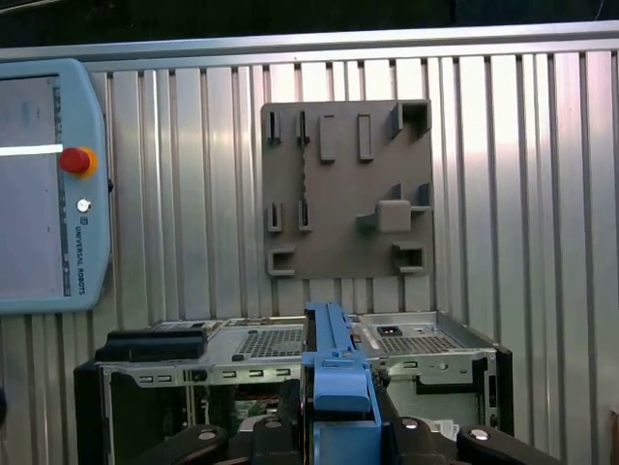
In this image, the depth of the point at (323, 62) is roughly 477 mm.
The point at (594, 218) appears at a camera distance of 476 mm.
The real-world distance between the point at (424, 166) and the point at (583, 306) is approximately 269 mm.
